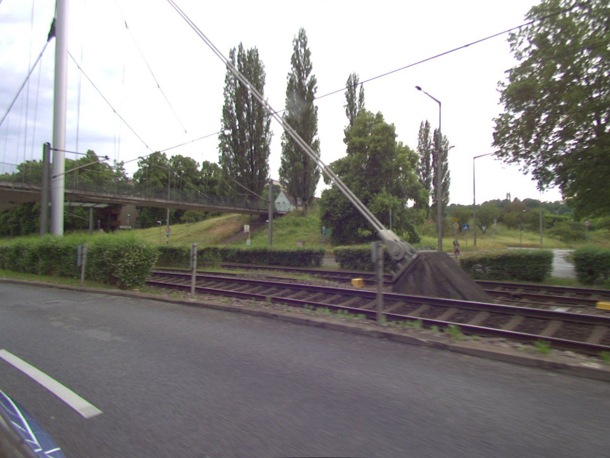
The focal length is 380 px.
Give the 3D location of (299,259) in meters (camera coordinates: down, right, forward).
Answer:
(1.67, -0.30, 21.29)

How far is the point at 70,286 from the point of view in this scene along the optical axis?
1184 cm

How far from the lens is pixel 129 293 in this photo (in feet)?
38.4

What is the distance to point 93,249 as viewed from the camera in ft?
40.6

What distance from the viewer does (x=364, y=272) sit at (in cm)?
1790

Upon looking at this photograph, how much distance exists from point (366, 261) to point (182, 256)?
8.85m

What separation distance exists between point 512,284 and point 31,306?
13125 mm

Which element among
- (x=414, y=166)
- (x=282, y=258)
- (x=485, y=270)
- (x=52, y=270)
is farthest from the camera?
(x=414, y=166)

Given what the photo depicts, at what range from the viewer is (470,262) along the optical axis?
13982 millimetres

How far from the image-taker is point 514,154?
25.0m

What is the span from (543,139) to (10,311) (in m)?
26.2

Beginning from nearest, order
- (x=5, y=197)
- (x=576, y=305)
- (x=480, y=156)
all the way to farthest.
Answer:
(x=576, y=305) < (x=5, y=197) < (x=480, y=156)

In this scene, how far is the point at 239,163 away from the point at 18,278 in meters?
47.8

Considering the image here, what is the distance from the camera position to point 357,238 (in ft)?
141

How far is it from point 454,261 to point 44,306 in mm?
10045

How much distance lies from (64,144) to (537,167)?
3447cm

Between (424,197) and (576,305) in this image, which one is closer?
(576,305)

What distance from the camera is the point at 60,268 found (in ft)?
48.1

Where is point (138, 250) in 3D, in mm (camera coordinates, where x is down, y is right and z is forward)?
(638, -4980, 11690)

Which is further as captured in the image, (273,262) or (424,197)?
(424,197)

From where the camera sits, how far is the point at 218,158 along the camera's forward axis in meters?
63.3

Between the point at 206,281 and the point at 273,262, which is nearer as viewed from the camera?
the point at 206,281

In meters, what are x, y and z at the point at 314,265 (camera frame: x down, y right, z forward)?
(1.95, 0.54, 21.05)
